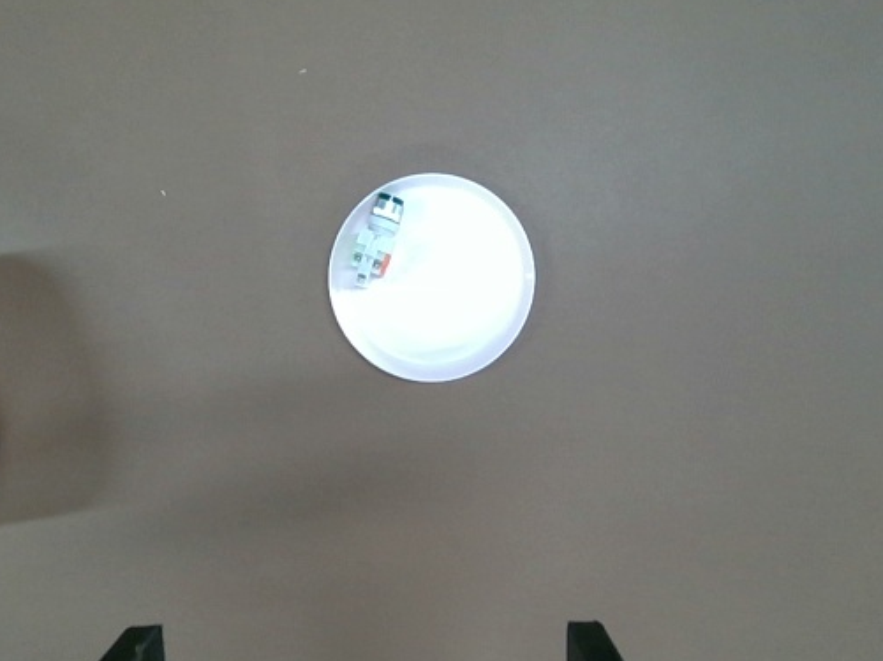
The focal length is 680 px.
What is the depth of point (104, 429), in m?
0.660
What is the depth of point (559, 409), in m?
0.640
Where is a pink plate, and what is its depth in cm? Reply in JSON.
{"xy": [462, 307], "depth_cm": 62.5}
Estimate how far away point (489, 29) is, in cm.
58.6
